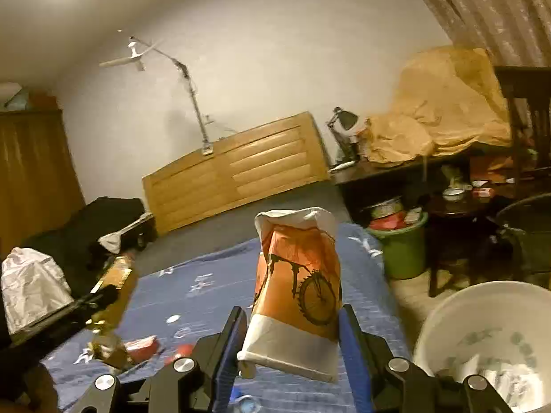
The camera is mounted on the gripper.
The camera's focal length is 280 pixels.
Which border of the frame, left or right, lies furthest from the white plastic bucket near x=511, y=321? left
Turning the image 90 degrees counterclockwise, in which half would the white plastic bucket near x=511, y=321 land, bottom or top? top
